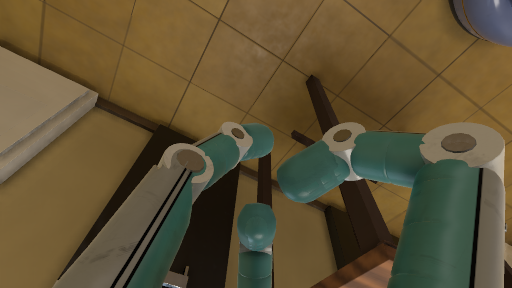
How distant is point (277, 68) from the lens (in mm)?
1075

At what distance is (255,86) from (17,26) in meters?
0.992

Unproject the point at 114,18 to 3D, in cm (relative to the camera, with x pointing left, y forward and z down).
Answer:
(55.5, 98.0, -49.3)

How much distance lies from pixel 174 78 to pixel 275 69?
45.1cm

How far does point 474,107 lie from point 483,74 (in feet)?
0.529

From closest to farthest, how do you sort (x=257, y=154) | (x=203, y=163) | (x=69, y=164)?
(x=203, y=163) < (x=257, y=154) < (x=69, y=164)

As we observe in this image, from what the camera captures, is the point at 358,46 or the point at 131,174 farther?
the point at 358,46

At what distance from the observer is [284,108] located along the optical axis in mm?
1186

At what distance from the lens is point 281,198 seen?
141.3 cm

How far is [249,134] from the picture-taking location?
117 millimetres

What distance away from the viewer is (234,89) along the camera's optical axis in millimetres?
1138

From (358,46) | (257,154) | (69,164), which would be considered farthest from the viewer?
(358,46)

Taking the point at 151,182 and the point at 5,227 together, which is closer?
the point at 151,182

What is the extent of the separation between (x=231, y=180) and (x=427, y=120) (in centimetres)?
98.5

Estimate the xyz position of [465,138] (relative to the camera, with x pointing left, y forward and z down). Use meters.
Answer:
(-0.055, 0.065, -0.001)

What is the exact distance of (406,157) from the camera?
73 millimetres

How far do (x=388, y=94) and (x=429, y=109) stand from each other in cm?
22.3

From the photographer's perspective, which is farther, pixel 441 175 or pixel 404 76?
pixel 404 76

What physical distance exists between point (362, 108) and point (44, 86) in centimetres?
134.3

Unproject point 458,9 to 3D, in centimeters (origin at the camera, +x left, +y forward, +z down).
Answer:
(-70.0, 86.2, -46.5)

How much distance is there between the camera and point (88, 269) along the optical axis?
49 millimetres

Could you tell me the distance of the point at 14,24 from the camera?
1005mm

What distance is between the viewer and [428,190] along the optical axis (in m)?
0.061
